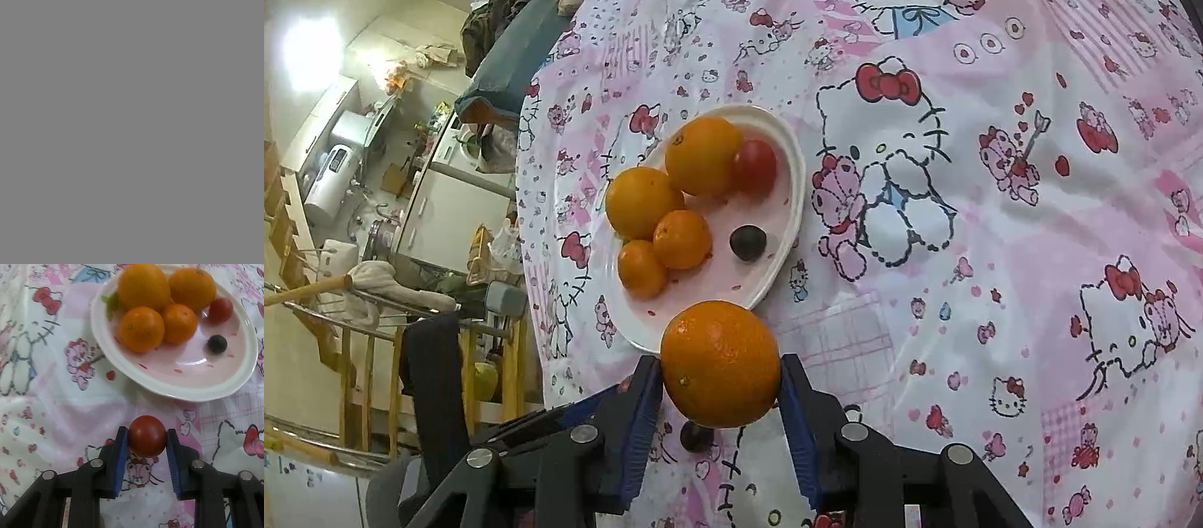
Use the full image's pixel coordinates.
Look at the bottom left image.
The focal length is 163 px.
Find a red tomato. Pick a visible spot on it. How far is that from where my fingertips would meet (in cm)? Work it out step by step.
Where the fingertips would meet: pixel (146, 434), depth ≈ 13.1 cm
Red tomato: pixel (146, 435), depth ≈ 11.1 cm
Ahead = object depth - fingertip depth = 11.1 - 13.1 = -2.0 cm
Right of the fingertips ≈ 0.1 cm
Down from the fingertips ≈ -0.4 cm
Straight-line distance = sqrt(ahead^2 + right^2 + down^2) = sqrt((-2.0)^2 + 0.1^2 + (-0.4)^2) = 2.0 cm
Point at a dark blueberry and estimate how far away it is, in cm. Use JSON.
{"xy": [217, 343], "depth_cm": 16.7}
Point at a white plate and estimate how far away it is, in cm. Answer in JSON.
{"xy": [229, 388], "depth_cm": 14.2}
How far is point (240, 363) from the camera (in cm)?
16.0
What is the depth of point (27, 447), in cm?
11.3
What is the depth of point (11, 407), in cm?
11.5
